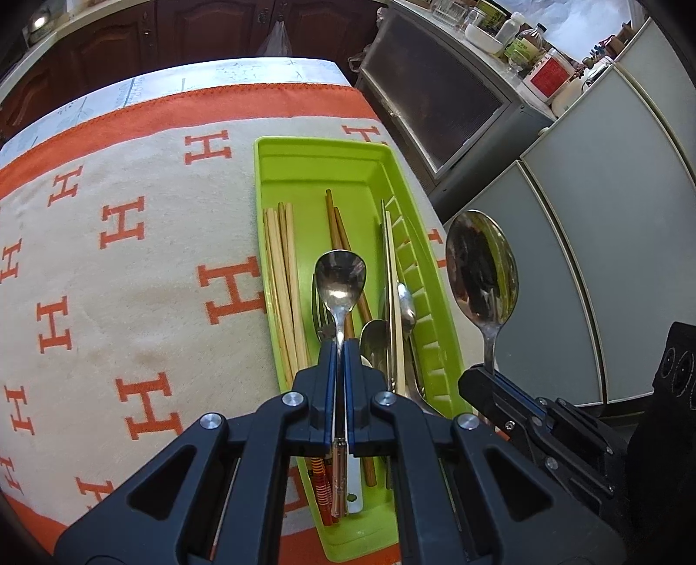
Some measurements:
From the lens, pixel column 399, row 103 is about 675 millimetres away.
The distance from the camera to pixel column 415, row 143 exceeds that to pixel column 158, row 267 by 485 millimetres.
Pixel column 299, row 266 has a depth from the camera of 197 millimetres.
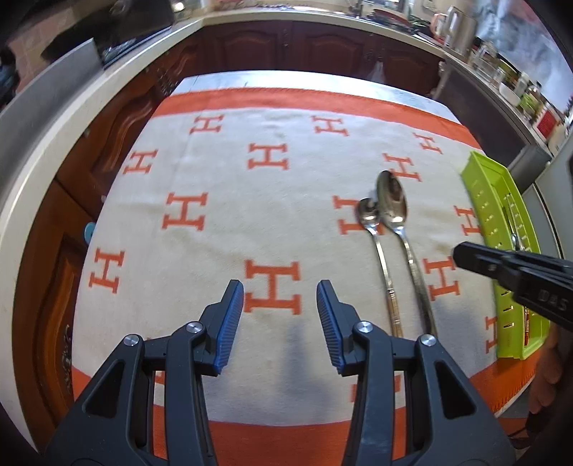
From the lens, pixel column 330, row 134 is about 272 millimetres away.
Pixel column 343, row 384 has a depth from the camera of 134 millimetres.
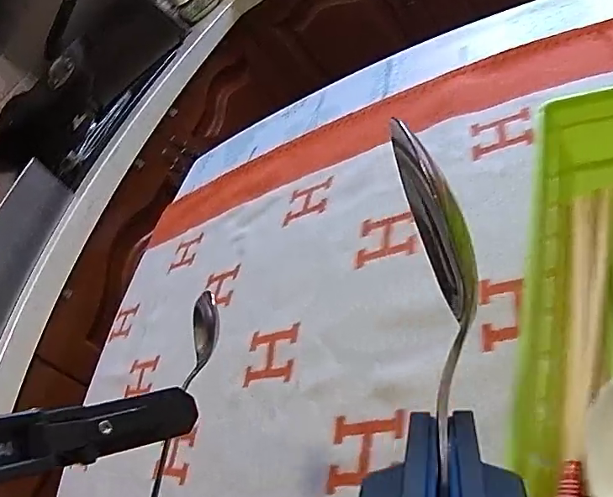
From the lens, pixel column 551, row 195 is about 225 millimetres away.
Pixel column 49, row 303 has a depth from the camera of 580 millimetres.
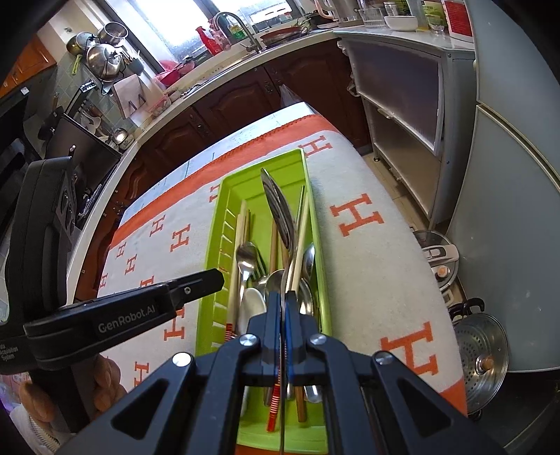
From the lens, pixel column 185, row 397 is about 52 millimetres away.
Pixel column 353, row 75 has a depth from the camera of 705 millimetres.
